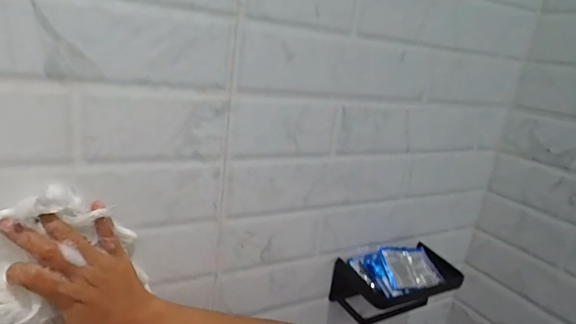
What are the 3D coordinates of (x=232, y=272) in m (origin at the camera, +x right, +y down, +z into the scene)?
(-0.071, 0.139, 0.497)

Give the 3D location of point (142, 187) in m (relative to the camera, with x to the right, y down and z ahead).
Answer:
(-0.153, 0.027, 0.409)

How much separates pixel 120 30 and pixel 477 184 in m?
0.619

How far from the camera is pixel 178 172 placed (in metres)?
0.423

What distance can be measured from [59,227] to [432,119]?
51.0cm

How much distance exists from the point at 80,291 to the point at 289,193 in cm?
25.6

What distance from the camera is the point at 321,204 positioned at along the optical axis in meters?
0.538

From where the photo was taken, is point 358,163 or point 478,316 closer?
point 358,163

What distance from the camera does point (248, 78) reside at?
0.431 m

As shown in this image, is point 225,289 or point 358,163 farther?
point 358,163

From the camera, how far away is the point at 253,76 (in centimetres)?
43.3

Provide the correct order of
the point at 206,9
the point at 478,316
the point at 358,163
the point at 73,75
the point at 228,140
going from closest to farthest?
the point at 73,75 < the point at 206,9 < the point at 228,140 < the point at 358,163 < the point at 478,316

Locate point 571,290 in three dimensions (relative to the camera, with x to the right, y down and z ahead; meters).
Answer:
(0.429, 0.195, 0.619)

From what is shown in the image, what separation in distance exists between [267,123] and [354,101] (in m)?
0.126

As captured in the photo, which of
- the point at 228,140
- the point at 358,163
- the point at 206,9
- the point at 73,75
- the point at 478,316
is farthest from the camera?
the point at 478,316

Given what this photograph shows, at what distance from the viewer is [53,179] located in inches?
14.10

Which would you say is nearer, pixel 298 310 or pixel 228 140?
pixel 228 140

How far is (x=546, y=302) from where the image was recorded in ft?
2.117

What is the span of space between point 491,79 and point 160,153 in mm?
608

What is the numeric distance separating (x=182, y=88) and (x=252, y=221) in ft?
0.614

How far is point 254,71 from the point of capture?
1.417 ft

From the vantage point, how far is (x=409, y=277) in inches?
22.34

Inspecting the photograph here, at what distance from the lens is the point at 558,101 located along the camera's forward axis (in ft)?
2.170
